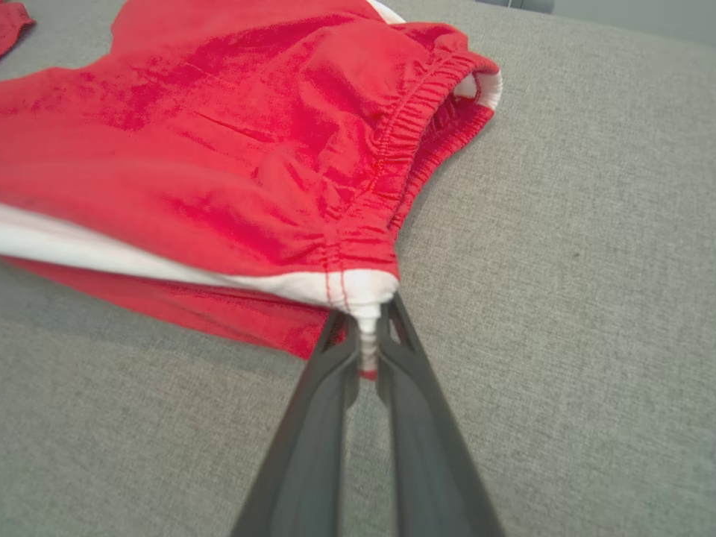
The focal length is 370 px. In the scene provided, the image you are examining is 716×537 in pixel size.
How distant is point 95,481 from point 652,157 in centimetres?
32.8

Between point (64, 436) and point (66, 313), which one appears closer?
point (64, 436)

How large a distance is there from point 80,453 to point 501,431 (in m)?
0.191

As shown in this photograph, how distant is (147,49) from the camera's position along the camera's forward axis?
22.0 cm

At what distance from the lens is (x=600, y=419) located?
152 mm

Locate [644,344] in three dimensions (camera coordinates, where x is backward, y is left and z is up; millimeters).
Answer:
(-161, -127, -34)

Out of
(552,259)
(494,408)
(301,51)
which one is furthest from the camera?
(301,51)

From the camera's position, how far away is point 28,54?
0.290 meters

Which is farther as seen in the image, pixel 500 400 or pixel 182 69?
pixel 182 69

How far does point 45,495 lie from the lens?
163 mm

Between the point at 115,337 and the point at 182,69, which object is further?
the point at 182,69

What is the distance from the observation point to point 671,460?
14.4 centimetres

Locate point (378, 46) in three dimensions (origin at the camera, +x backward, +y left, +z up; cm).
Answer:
(-19.5, -1.1, 11.9)

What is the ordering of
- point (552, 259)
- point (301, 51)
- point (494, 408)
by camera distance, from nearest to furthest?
point (494, 408), point (552, 259), point (301, 51)

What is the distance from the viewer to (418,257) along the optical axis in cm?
18.4

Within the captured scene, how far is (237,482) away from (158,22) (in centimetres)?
29.3

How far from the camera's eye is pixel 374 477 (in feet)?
0.493

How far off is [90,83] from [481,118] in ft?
0.763

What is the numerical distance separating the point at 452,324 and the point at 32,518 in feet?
0.711

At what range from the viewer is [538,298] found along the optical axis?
6.79 inches

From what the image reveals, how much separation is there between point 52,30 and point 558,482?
48.2 cm

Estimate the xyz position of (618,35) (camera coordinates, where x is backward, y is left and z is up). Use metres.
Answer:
(-0.255, -0.186, 0.166)

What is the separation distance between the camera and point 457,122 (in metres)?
0.208
